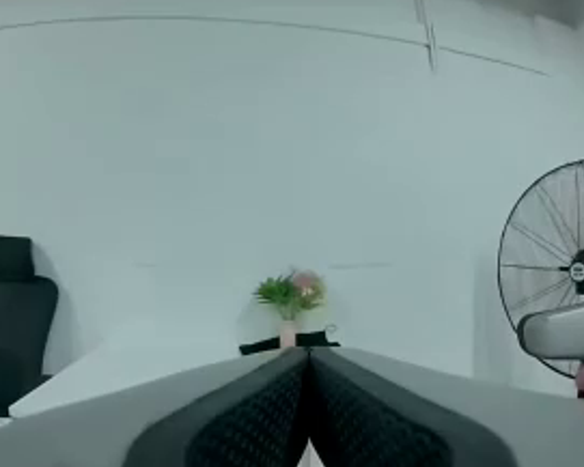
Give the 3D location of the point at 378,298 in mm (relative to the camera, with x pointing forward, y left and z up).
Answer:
(1280, -344, -264)

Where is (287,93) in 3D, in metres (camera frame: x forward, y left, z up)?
(1.248, 0.020, 0.575)

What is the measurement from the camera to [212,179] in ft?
3.934

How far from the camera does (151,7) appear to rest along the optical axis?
1.166 meters

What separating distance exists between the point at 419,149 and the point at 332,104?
429 millimetres

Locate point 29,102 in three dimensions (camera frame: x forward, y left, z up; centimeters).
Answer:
(107.8, 111.8, 51.8)

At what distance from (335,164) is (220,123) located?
48.5cm

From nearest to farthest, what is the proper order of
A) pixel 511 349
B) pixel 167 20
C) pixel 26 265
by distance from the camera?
pixel 26 265
pixel 167 20
pixel 511 349

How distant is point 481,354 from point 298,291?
0.948 m

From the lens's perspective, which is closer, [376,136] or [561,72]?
[376,136]

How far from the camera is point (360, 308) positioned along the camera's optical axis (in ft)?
4.161

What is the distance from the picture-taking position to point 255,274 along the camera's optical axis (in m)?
1.215

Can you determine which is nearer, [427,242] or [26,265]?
[26,265]

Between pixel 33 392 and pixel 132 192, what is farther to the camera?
pixel 132 192

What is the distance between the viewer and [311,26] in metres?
1.269

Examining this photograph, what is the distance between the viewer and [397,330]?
128.7cm

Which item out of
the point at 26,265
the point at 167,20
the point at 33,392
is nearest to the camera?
the point at 33,392

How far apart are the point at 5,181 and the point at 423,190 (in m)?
1.751

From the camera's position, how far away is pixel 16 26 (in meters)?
1.058

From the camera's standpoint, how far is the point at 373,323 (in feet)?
4.183

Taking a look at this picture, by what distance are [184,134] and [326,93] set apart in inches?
24.04

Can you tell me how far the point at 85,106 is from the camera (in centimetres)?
112.2

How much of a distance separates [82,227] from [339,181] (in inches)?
39.95
